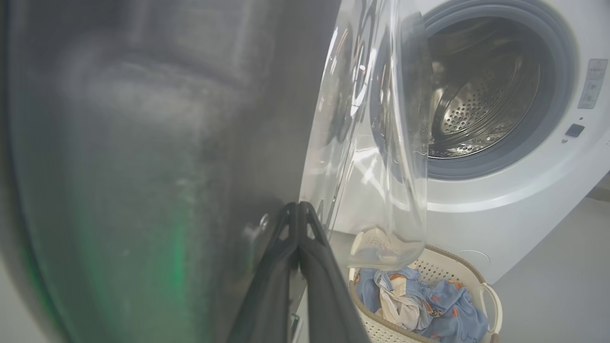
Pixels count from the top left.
> Find which of the surface at 536,32 and the surface at 559,309 lies farther from the camera.
the surface at 559,309
> Range to the surface at 436,151? Roughly is fine. Write numbers in words.
fifty-one centimetres
> Camera-to-surface at 442,144 range? Roughly is fine. Write numbers in words.
fifty centimetres
> Could you estimate how far the surface at 476,242 is from the camera? Roughly is fine. Write numbers in words.
fifty-five centimetres
> Depth to the surface at 518,287, please. Roughly is fine. Write numbers in words.
sixty-two centimetres
> Distance between the surface at 536,32 and the surface at 476,242 please
Roughly is fine. Write numbers in words.
forty-five centimetres
> Please tell me the depth of the surface at 493,28 as seen from the camera. Roughly is fine. Write numbers in words.
thirty-five centimetres
